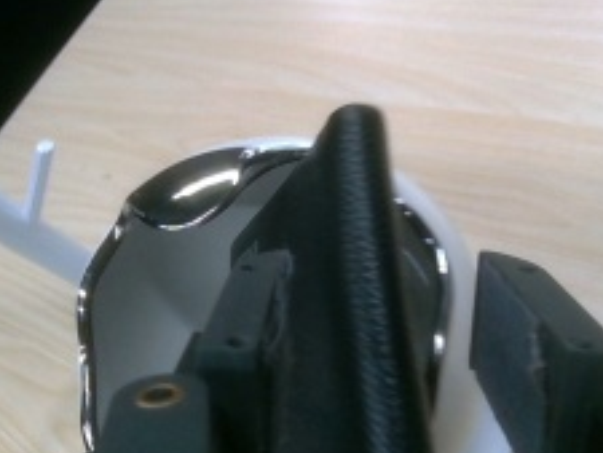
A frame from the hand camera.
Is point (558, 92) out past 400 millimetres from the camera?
no

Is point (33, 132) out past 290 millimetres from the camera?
yes

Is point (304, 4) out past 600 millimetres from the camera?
no

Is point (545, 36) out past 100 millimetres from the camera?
yes

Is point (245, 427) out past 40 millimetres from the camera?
yes

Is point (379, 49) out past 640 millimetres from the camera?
no

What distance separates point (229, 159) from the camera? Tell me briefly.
It's about 180 millimetres away.

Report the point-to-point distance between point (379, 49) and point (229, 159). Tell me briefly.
roughly 210 millimetres

